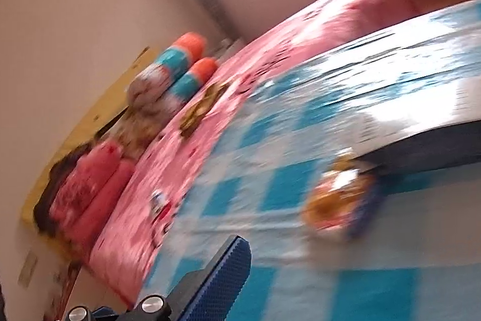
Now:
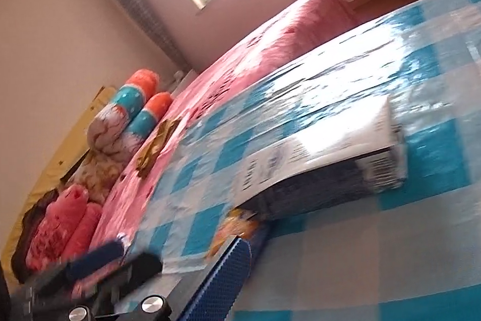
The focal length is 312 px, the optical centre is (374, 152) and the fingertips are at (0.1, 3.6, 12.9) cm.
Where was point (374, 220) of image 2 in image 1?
out of view
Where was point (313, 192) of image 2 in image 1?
[446, 148]
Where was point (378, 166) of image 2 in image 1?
out of view
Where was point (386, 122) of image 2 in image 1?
out of view
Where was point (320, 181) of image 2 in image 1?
[457, 138]
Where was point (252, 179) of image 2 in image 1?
[374, 131]
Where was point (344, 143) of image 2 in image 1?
out of view
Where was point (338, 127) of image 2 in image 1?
[471, 90]
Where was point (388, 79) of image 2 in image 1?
out of view
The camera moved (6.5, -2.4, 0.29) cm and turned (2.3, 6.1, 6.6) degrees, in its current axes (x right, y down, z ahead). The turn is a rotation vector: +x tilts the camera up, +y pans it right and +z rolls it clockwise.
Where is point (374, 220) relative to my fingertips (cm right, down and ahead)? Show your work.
Match in image 1: out of view, so can't triangulate
Depth: about 18.1 cm
Right of the camera = (x - centre x) * depth / focal length = (374 - 374) * 18.1 / 312 = 0.0 cm
Down from the camera = (y - centre y) * depth / focal length = (220 - 152) * 18.1 / 312 = 3.9 cm
From the fingertips = (right, down, depth) - fingertips = (0.0, 3.9, 18.1) - (0.1, 3.6, 12.9) = (-0.1, 0.3, 5.2) cm
Between the fingers? no
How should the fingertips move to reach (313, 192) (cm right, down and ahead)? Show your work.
Match in image 1: (446, 148)
Lens distortion: small
Without the rotation = (446, 148) rotated by (-2.3, -6.1, -6.6) degrees = (412, 154)
Disparity in x = 412 - 313 = 99 px
Pixels from centre = 412 - 374 = 38 px
Depth = (focal length * move right - pixels from centre * move ahead) / disparity = (312 * 6.5 - 38 * 0.29) / 99 = (2028 - 11.02) / 99 = 2016.98 / 99 = 20.4 cm
Right of the camera = (x - centre x) * depth / focal length = (313 - 374) * 20.4 / 312 = -4.0 cm
Down from the camera = (y - centre y) * depth / focal length = (192 - 152) * 20.4 / 312 = 2.6 cm
From the fingertips = (right, down, depth) - fingertips = (-4.0, 2.6, 20.4) - (0.1, 3.6, 12.9) = (-4.1, -1.0, 7.5) cm
Between the fingers? no
